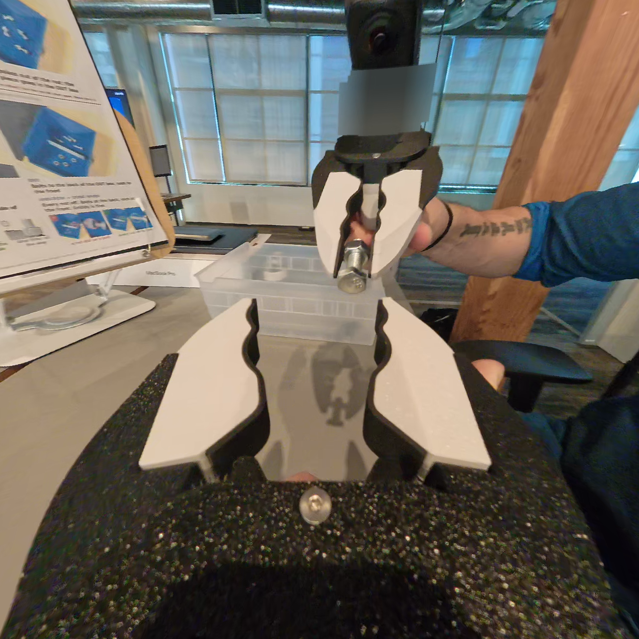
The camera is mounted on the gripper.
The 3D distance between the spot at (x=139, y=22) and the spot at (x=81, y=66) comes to 17 feet.
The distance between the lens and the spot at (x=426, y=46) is 11 feet.
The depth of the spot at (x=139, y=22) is 12 feet.
